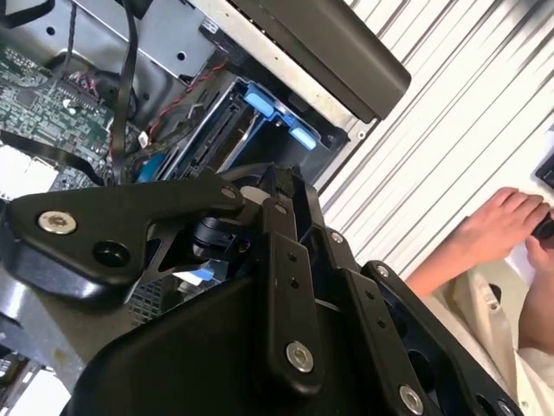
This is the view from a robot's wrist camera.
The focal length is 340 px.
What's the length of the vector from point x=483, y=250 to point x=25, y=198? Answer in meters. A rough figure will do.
approx. 0.69 m

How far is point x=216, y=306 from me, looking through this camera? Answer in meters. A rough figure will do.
approx. 0.07 m

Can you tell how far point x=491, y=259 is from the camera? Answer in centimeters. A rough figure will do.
approx. 62 cm

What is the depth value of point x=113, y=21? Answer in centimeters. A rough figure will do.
approx. 20 cm

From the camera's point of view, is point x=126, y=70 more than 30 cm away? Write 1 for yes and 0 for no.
0

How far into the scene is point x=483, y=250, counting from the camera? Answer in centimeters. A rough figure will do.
approx. 61 cm

